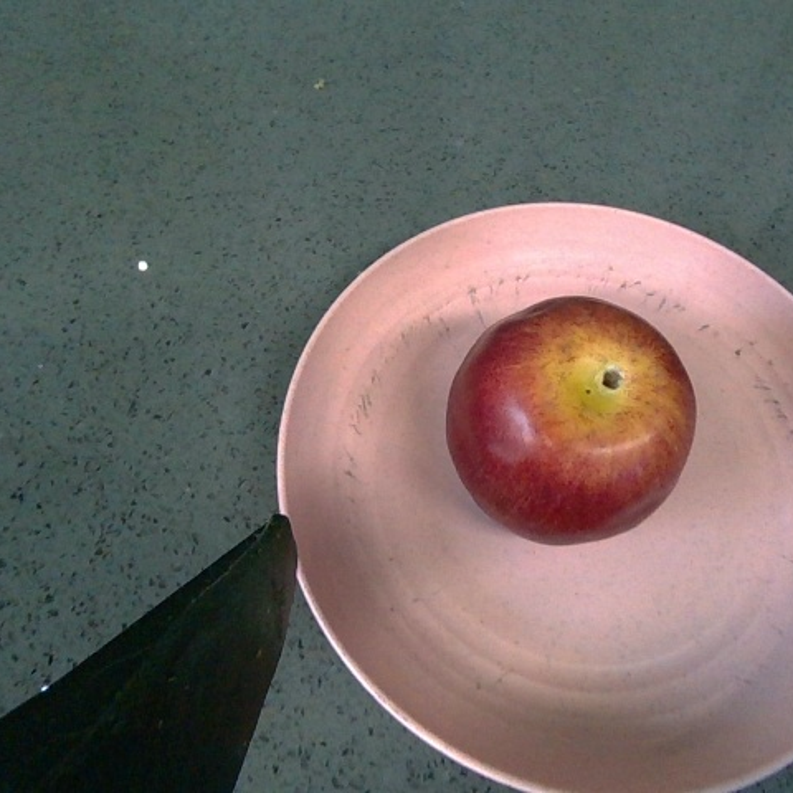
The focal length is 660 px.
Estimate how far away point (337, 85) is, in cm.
35.1
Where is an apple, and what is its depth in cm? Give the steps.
Position in the image: (570, 397)
Opposite edges: (459, 477), (682, 365)
Apparent span = √((682 − 459)² + (477 − 365)²) = 250 px
Real span ≈ 7.6 cm
Depth = focal length × real span / apparent span = 660 × 7.6 / 250 = 20.1 cm
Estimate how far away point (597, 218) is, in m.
0.285
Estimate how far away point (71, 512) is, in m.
0.222
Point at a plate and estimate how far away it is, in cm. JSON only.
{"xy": [663, 656], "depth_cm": 21.8}
